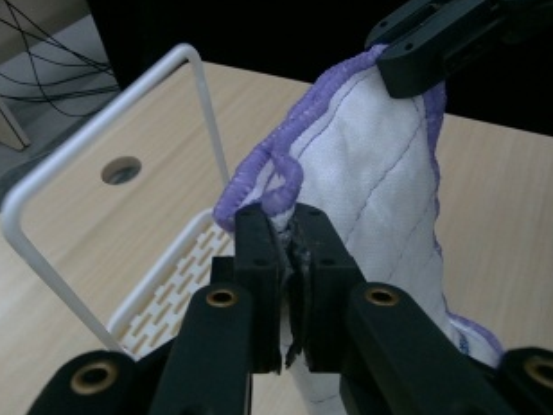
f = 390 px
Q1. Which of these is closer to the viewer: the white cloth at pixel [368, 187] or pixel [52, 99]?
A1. The white cloth at pixel [368, 187].

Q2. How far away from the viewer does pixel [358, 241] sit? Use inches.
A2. 5.1 inches.

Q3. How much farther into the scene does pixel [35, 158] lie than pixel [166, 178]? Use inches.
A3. 40.4 inches.

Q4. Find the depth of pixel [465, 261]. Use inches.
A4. 13.6 inches.

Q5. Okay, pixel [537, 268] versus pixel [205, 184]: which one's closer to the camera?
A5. Pixel [537, 268].

